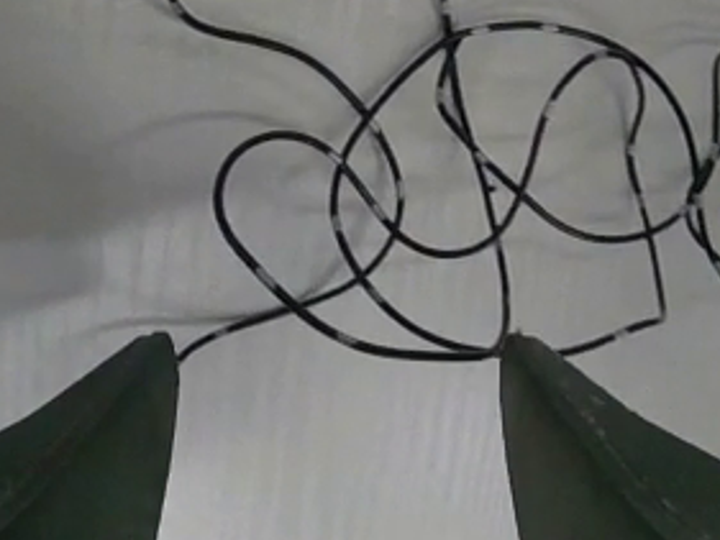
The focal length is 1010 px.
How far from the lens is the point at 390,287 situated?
193 millimetres

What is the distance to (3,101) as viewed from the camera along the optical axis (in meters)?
0.14

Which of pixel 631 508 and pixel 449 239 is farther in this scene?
pixel 449 239

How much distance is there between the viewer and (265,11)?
0.512ft

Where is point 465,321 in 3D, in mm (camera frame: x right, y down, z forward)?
(21, 11, 207)

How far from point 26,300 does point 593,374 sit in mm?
137

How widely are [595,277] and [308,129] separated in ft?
0.28

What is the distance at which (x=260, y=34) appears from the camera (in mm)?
157

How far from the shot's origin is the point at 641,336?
0.24m

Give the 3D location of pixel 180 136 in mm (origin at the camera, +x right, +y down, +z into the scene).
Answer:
(-29, -21, 157)

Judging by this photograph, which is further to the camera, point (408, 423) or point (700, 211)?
point (700, 211)

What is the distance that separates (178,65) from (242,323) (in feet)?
0.16

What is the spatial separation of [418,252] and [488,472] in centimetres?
6.6

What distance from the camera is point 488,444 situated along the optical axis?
0.747 feet

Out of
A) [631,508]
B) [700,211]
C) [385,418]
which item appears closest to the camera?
[631,508]

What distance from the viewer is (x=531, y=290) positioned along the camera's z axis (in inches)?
8.44

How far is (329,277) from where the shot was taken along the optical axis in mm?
184
